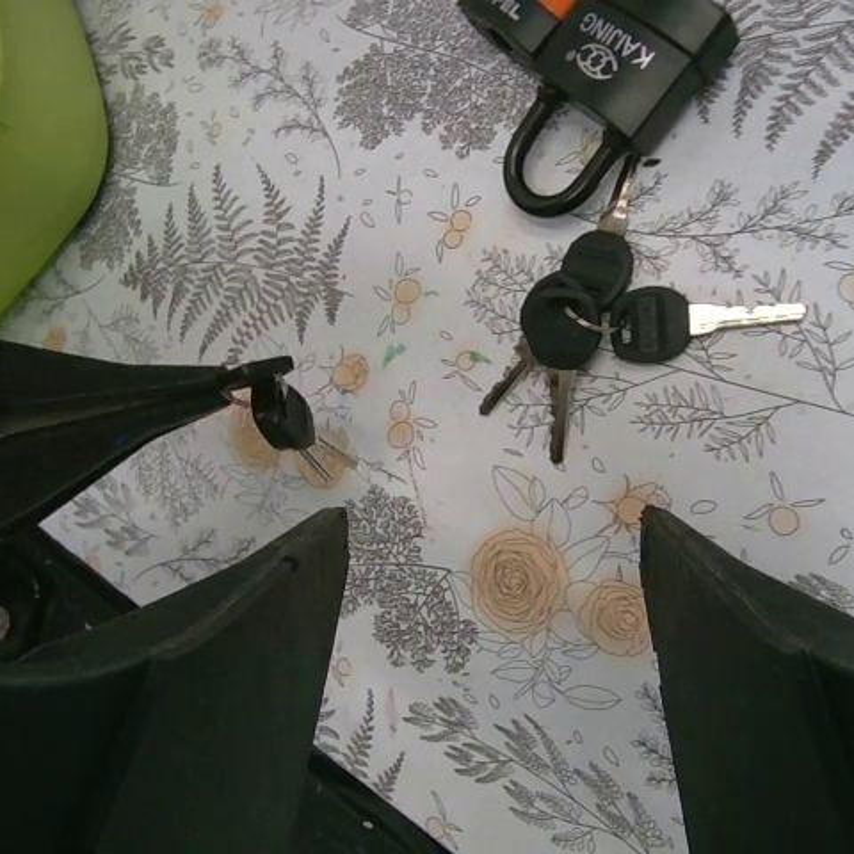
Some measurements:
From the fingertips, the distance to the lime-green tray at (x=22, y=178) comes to 0.340 m.
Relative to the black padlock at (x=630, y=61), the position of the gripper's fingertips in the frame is lower.
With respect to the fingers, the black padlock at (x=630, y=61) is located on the right.
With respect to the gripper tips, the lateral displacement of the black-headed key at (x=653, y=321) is 0.054 m right.
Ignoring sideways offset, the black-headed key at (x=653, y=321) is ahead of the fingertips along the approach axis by 0.103 m.
